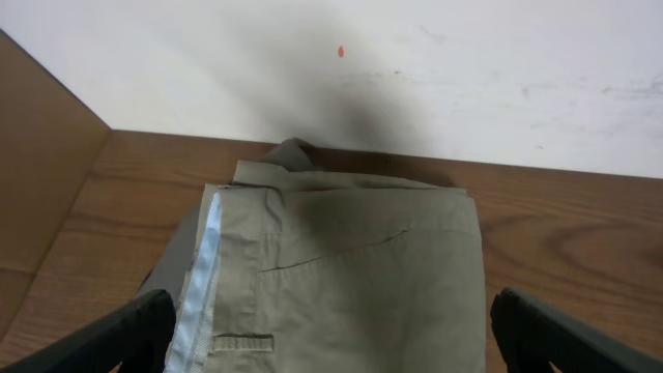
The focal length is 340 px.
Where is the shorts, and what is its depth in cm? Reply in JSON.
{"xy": [352, 280], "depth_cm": 30.6}
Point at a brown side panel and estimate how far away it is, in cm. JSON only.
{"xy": [42, 177], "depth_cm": 40.0}
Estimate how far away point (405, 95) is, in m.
0.352
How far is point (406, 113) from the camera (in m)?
0.377
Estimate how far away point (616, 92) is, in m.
0.307
